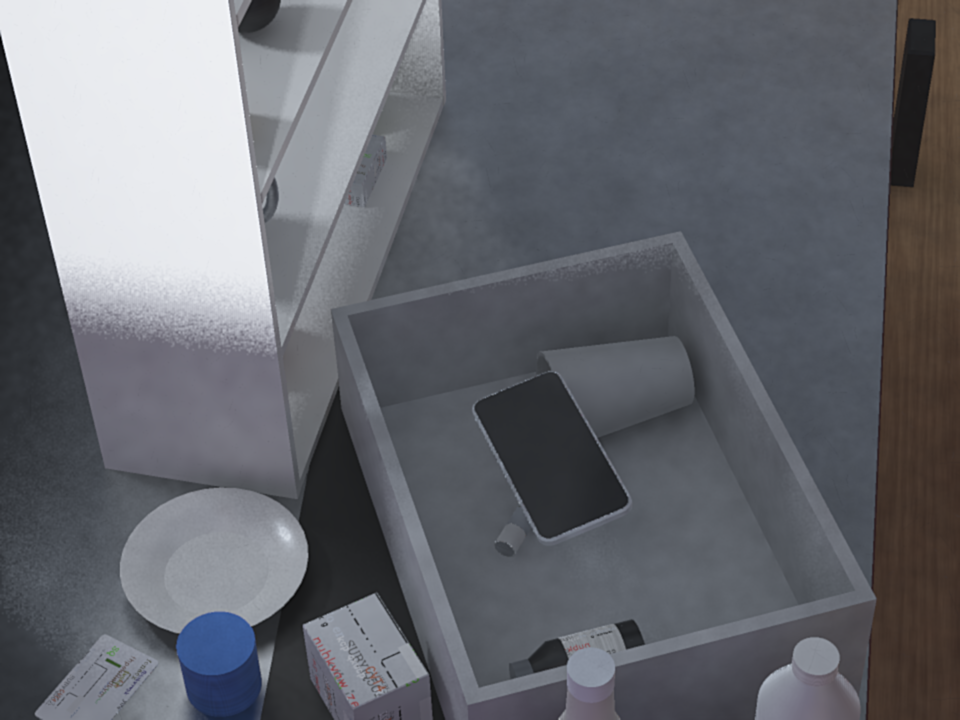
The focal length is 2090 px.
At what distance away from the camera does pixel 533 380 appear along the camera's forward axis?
5.474 feet

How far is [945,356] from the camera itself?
2.835m

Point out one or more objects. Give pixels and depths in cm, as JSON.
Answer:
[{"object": "card", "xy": [99, 683], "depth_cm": 158.5}, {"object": "cup", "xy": [623, 380], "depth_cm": 168.8}]

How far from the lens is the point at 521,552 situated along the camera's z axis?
5.438 feet

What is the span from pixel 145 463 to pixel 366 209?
0.354 m

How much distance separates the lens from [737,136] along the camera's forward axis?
200.6 centimetres

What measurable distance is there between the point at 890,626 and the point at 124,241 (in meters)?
1.316

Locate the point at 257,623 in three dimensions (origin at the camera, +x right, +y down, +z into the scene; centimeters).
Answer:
(-17.3, 20.5, 162.1)

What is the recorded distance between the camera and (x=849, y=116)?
202.3 cm

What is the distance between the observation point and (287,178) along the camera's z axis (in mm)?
1729

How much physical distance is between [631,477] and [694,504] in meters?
0.058

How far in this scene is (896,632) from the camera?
2.521 metres

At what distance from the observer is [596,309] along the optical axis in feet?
5.774

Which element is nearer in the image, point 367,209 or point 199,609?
point 199,609

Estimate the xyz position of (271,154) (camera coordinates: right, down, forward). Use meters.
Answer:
(-0.151, -0.149, 1.511)

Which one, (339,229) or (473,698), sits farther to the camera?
(339,229)

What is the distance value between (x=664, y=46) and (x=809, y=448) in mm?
548

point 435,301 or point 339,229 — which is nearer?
point 435,301
